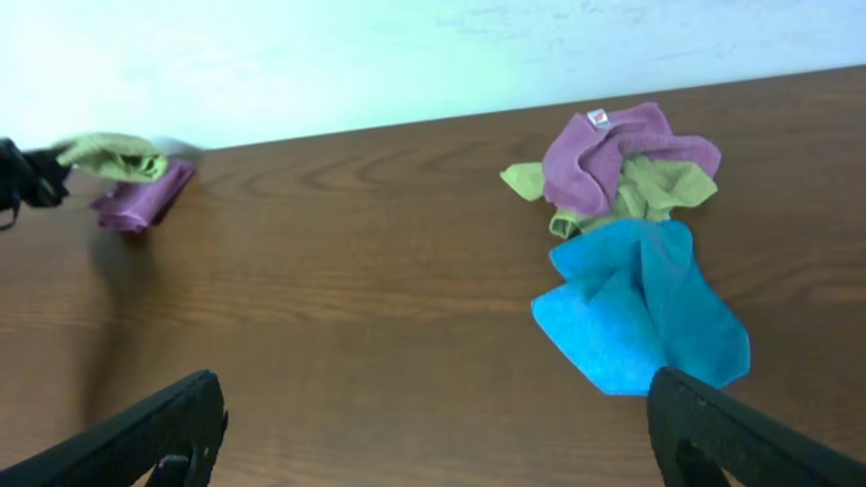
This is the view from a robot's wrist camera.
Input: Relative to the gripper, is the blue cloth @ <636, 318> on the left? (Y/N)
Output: N
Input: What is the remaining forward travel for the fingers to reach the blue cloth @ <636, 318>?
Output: 0.27 m
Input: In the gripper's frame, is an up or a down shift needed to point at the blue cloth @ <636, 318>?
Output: down
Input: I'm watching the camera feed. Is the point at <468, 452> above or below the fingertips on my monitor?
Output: below
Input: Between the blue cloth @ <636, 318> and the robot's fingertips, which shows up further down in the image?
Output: the robot's fingertips
